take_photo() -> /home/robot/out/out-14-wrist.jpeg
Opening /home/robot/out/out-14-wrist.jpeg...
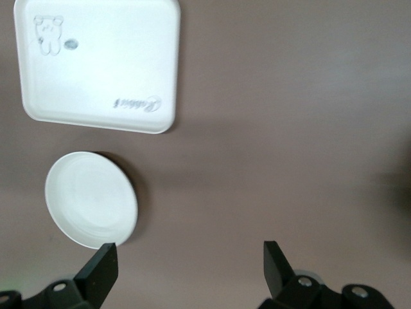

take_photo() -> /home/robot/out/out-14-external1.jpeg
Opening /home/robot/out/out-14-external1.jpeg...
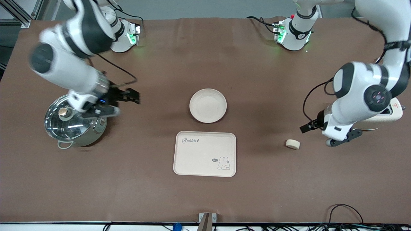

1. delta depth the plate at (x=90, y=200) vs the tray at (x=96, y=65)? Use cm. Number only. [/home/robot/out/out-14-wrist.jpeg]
7.0
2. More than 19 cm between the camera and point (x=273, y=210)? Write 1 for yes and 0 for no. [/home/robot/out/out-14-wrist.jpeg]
1
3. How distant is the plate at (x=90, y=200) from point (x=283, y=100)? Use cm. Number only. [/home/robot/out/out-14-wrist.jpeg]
41.1
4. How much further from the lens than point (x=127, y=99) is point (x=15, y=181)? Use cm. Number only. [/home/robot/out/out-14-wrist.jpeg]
10.1
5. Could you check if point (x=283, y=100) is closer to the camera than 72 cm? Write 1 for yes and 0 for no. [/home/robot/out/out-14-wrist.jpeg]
1
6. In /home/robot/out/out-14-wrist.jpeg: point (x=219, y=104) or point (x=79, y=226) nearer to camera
point (x=219, y=104)
